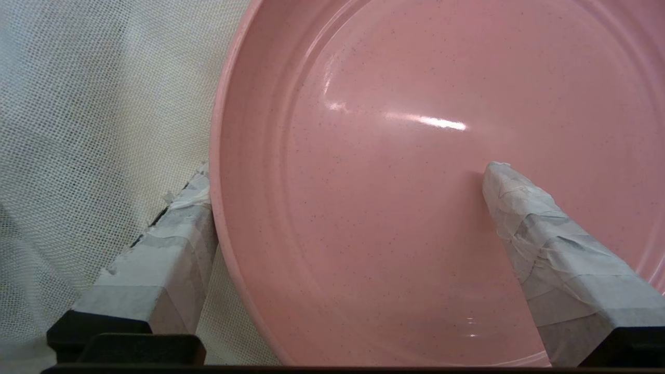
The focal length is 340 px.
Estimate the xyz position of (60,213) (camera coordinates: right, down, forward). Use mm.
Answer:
(-83, 7, 102)

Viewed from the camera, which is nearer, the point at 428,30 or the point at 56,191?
the point at 56,191

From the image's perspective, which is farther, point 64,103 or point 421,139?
point 421,139

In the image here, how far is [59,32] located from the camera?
0.097 metres

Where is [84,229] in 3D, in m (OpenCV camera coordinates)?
(-0.078, 0.012, 0.105)

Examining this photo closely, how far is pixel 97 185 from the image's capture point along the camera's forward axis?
104mm

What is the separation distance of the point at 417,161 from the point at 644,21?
4.17 inches

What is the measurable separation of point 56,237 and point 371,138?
0.362ft

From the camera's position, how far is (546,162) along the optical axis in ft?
0.464

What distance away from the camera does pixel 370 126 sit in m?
0.133

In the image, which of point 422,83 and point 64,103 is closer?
point 64,103

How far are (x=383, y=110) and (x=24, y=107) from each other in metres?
0.114

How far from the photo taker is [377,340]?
0.411 feet

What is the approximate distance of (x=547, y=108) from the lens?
0.142 m

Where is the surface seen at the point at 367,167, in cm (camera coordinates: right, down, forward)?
(1.3, -0.9, 13.3)

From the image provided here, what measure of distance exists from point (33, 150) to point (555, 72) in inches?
7.41

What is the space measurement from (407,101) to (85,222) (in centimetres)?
12.0

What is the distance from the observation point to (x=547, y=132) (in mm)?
142

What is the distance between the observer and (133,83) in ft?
0.351

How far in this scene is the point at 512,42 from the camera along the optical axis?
13.7cm

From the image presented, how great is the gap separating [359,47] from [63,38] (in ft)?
0.311
